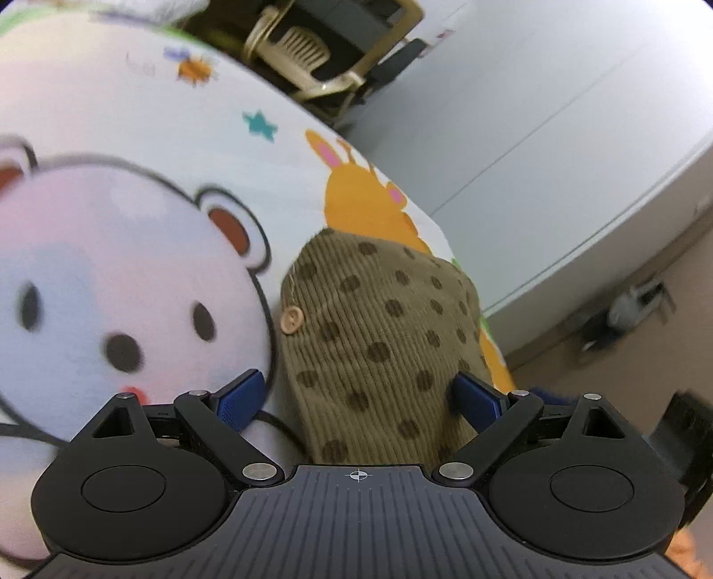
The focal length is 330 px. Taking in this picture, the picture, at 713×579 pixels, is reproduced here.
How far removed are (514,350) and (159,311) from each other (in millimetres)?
1402

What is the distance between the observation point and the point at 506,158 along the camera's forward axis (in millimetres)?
893

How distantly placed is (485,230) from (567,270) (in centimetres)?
27.2

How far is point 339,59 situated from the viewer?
95.7cm

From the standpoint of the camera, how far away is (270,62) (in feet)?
2.990

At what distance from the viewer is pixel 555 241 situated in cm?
75.0

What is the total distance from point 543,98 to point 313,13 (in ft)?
2.861

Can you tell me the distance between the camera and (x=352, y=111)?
1.536 meters

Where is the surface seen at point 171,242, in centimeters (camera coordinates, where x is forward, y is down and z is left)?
(15.7, -2.7, 10.1)

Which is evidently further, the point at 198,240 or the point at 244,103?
the point at 244,103

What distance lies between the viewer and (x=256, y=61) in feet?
3.089

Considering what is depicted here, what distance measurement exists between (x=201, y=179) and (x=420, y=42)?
1092 mm

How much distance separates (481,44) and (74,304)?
1.517 meters

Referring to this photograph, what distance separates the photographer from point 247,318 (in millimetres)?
175

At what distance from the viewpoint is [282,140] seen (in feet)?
1.005

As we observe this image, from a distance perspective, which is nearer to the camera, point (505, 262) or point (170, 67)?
point (170, 67)

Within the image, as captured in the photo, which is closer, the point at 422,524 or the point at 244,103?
the point at 422,524

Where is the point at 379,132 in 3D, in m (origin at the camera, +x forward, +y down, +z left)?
(1.362, -0.715, -0.086)

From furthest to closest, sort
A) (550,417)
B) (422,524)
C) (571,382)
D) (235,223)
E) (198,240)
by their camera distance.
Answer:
(571,382) → (235,223) → (198,240) → (550,417) → (422,524)

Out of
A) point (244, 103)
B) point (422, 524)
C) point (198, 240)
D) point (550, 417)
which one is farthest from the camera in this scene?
point (244, 103)

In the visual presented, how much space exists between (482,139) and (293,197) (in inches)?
37.09

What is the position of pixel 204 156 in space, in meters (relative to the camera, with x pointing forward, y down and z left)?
(0.210, -0.099, 0.114)

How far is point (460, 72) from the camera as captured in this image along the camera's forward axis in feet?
3.550
